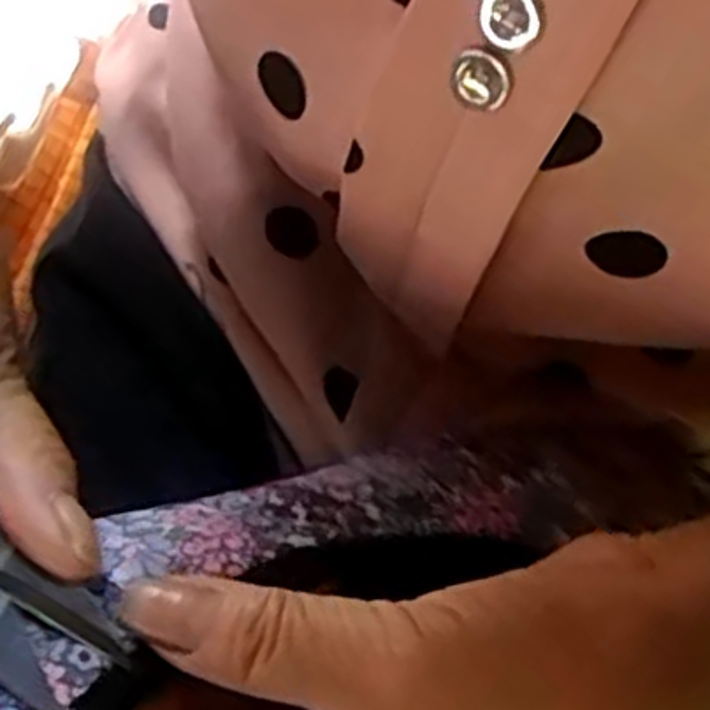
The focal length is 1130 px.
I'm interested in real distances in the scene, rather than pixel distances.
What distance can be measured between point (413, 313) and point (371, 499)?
0.055 m

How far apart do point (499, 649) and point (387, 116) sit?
10.8 cm

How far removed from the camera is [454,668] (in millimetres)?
201

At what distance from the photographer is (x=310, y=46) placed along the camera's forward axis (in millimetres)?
247

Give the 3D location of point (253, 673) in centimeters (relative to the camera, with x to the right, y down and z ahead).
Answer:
(-1.9, 6.1, 21.4)

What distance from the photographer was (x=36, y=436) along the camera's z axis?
0.783 feet

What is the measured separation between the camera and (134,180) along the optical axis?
1.331 ft

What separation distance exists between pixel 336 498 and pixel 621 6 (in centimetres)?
12.9

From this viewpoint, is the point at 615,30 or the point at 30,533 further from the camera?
the point at 30,533

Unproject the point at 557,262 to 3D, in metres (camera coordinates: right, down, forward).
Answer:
(0.048, -0.022, 0.267)

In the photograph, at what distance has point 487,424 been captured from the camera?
0.327 m

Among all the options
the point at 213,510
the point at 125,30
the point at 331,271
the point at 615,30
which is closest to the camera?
the point at 615,30

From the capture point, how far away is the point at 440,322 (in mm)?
293

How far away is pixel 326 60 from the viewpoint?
246mm

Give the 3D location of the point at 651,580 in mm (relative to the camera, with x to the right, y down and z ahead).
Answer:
(56, 43, 218)

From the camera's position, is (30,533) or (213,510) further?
(213,510)

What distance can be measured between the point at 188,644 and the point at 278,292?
155 millimetres

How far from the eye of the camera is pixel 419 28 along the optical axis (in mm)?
220

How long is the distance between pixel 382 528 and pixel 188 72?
7.73 inches

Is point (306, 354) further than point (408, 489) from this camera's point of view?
Yes

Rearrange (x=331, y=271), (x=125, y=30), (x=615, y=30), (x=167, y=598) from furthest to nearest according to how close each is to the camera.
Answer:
(x=125, y=30) → (x=331, y=271) → (x=167, y=598) → (x=615, y=30)

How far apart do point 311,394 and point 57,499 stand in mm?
142

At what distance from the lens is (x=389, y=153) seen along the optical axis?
24.2 centimetres
